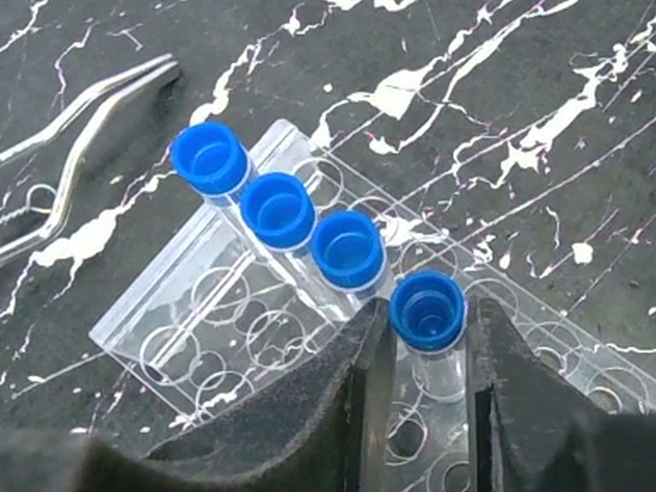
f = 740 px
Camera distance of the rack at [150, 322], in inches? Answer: 7.9 inches
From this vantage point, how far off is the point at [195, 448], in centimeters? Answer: 7.8 centimeters
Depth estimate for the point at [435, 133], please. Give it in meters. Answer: 0.233 meters
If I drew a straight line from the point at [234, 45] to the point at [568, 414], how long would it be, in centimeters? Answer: 20.6 centimeters
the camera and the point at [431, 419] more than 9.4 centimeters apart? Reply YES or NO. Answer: YES
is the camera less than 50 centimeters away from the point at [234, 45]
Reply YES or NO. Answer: YES
